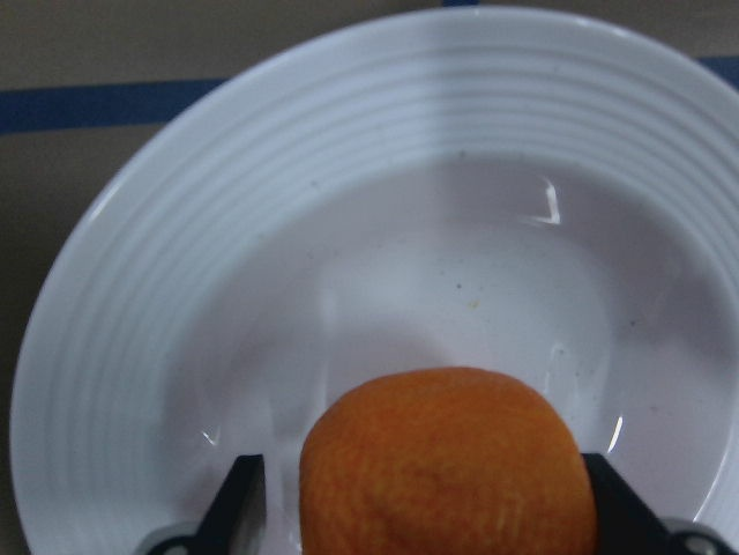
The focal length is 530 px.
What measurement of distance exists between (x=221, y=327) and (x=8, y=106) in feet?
0.248

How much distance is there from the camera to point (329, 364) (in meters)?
0.160

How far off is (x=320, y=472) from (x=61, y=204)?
96 mm

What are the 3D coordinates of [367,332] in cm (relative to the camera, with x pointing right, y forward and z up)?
(-0.2, 15.8, -1.6)

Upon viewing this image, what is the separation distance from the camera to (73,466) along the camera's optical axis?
127 mm

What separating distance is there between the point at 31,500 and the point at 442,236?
0.120m

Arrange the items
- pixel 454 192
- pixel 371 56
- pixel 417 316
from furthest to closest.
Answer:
pixel 417 316
pixel 454 192
pixel 371 56

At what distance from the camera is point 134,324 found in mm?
120

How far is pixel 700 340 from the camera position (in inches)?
6.03

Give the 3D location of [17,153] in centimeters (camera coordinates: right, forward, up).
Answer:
(-9.1, 13.5, 3.1)

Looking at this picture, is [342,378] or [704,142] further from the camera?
[342,378]

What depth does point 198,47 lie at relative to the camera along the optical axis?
0.134 m

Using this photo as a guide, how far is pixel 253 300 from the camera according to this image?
0.461ft

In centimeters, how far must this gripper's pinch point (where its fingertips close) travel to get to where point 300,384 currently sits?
4.3

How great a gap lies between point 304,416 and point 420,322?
0.046 meters

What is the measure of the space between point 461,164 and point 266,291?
0.060 m

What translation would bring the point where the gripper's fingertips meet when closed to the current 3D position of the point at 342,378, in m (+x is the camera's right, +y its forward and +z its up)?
(-0.022, 0.002, 0.027)

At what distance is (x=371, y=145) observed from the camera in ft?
0.381

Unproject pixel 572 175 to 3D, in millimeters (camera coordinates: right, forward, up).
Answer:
(47, 128, 24)

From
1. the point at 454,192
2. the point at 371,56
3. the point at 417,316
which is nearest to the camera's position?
the point at 371,56

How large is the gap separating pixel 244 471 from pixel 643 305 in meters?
0.122

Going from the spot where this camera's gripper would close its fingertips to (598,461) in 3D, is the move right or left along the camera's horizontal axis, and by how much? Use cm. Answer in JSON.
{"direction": "right", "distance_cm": 4.7}

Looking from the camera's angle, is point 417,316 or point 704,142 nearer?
point 704,142

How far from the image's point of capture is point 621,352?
16.8 centimetres

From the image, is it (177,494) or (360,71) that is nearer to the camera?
(360,71)

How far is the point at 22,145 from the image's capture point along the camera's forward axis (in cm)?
13.5
